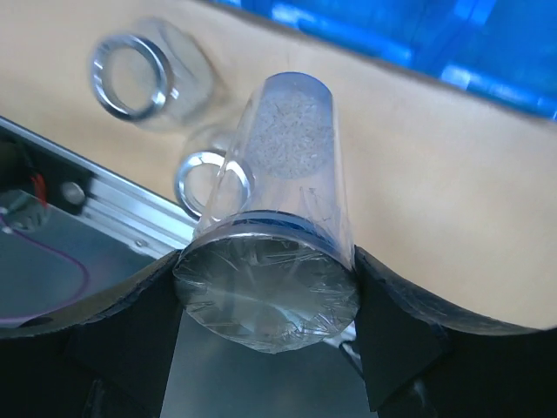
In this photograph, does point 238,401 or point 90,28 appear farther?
point 238,401

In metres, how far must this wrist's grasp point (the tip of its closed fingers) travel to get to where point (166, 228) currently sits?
0.333

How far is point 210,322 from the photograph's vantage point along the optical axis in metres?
0.133

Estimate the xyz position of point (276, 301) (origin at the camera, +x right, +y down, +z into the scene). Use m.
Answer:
(-0.001, 0.032, 0.122)

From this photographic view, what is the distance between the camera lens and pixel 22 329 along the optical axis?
0.070m

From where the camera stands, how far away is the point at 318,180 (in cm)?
13.7

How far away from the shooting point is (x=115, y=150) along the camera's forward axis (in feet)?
1.371

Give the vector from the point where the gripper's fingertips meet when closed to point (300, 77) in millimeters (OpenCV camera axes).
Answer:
(18, -104, 66)

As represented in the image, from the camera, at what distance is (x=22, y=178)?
0.424m

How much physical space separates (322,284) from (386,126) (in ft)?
0.942

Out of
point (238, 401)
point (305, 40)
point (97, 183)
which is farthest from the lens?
point (238, 401)

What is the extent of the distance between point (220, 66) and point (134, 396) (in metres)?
0.337

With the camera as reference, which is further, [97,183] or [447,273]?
[97,183]

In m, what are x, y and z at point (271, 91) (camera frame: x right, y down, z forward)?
(-0.005, -0.071, 0.201)

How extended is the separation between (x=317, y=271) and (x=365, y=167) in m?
0.288

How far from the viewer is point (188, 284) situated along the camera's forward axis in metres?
0.122

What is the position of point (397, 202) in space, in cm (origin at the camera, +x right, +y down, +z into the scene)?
(13.2, -1.0, 38.8)

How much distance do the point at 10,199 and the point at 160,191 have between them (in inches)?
8.68

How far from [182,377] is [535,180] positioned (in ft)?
1.791

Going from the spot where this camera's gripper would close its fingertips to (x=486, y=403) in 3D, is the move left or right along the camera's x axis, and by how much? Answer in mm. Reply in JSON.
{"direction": "right", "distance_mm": 36}

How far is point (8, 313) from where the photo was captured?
544 millimetres

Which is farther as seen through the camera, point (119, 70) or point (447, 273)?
point (447, 273)

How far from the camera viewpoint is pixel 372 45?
0.937ft

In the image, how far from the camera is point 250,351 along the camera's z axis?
1.639 ft

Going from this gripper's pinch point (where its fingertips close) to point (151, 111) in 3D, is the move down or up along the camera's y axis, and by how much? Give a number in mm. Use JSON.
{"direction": "up", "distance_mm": 103}

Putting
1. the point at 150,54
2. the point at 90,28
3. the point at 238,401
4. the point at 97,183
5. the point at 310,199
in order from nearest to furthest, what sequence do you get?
the point at 310,199
the point at 150,54
the point at 90,28
the point at 97,183
the point at 238,401

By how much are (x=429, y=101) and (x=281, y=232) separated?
30.6 centimetres
